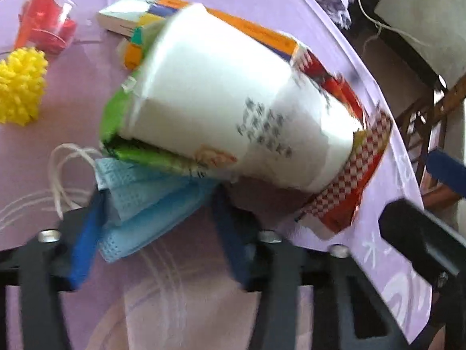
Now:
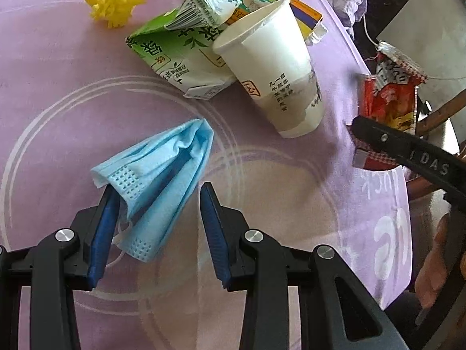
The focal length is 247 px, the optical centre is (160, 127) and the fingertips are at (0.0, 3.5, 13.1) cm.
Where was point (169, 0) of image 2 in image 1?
[93, 64]
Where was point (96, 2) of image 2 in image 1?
out of view
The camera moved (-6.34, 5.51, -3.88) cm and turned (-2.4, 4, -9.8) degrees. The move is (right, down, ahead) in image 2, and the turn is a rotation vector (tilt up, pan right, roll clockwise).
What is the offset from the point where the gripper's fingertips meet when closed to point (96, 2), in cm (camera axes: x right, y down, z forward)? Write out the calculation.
In image 1: out of view, so can't triangulate
Estimated depth ≈ 16.8 cm
Right of the camera ≈ -4.9 cm
Down from the camera ≈ -9.5 cm
Offset = (right, down, depth) - fingertips = (-4.9, -9.5, 16.8) - (0.0, 3.5, 13.1) = (-4.9, -13.0, 3.7) cm
Would the fingertips close on that exact spot? no
